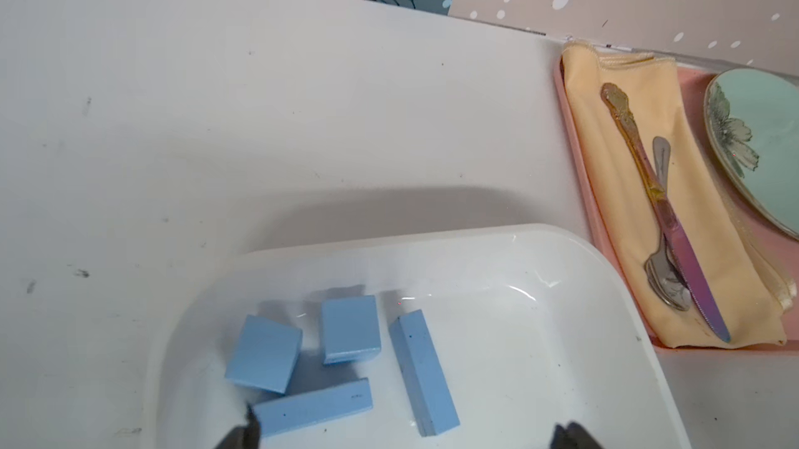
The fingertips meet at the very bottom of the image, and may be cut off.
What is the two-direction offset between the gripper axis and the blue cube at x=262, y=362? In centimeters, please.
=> Shift 7 cm left and 7 cm down.
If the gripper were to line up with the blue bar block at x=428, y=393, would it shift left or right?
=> Right, I think.
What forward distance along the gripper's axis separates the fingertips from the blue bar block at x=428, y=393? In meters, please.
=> 0.10 m.
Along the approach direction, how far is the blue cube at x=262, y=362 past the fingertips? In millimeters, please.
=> Close to 92 mm.
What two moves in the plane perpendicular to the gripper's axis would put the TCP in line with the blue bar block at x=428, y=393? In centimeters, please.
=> Move 1 cm right and 10 cm down.
